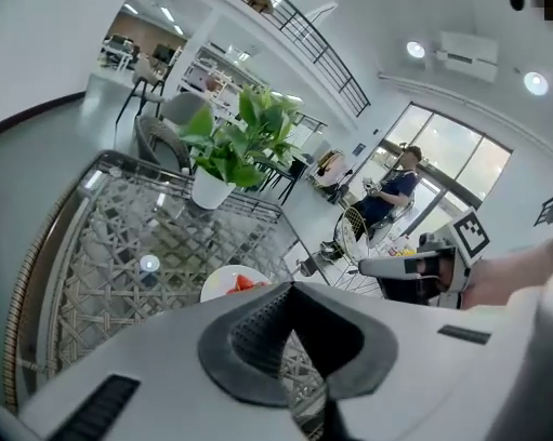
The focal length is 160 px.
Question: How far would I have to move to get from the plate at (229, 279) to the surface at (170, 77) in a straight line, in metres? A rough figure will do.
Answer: I get 4.33 m.

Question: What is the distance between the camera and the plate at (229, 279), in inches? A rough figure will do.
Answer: 12 in or so.

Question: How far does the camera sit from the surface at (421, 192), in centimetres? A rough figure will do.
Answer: About 341 cm from the camera.

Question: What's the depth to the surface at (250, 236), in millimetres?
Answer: I'd estimate 449 mm.

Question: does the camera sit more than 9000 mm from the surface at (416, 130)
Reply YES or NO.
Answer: NO

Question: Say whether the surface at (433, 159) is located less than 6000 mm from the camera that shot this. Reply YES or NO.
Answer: YES

